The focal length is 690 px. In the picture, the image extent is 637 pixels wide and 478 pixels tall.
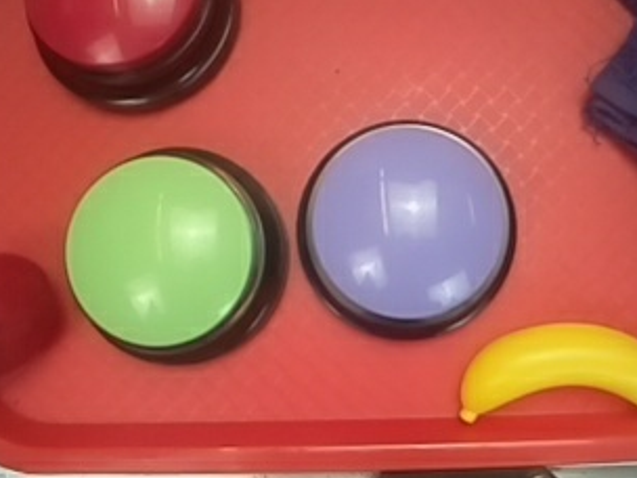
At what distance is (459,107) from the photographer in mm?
287

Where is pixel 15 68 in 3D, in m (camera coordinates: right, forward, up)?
(-0.129, 0.308, 0.072)

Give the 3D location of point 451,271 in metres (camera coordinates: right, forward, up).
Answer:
(0.047, 0.247, -0.011)

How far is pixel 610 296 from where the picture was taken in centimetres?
27.1

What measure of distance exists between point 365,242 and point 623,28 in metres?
0.150

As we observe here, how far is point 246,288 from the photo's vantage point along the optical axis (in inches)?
9.99

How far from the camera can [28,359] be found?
0.901 ft

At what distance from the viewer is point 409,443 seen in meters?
0.263

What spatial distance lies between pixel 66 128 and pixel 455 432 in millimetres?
204

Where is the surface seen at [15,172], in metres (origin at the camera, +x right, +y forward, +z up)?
(-0.127, 0.303, 0.028)

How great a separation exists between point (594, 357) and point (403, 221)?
9.2 cm

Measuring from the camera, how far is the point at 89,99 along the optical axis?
29.6 cm

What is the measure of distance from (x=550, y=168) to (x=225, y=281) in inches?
5.47

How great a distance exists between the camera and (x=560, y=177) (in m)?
0.279

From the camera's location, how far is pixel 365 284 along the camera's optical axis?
0.250 m

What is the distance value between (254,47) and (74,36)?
0.229 ft

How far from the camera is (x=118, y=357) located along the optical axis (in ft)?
0.950

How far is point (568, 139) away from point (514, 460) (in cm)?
13.3
